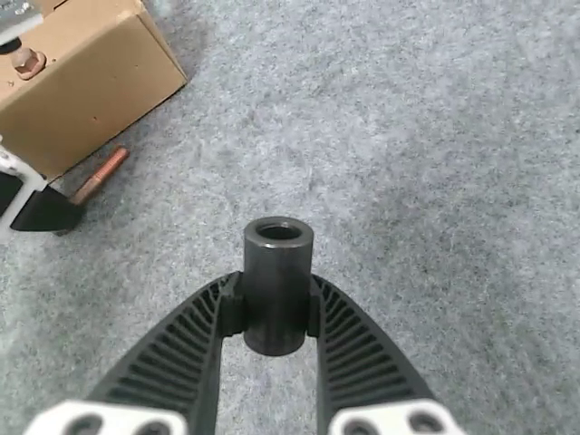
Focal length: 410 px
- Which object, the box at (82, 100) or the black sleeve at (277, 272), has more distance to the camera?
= box
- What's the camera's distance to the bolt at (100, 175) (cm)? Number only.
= 29
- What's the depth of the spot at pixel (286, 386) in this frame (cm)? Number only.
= 21
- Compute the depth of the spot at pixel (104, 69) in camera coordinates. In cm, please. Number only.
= 26
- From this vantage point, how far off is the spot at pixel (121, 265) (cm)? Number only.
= 27
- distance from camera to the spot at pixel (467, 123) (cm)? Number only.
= 24
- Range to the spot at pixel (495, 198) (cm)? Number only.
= 22
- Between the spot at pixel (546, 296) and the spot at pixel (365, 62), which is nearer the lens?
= spot at pixel (546, 296)
